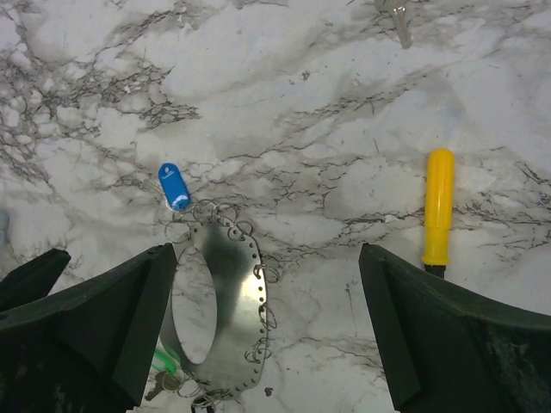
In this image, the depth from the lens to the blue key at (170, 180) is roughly 0.32m.
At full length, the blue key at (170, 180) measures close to 0.05m.
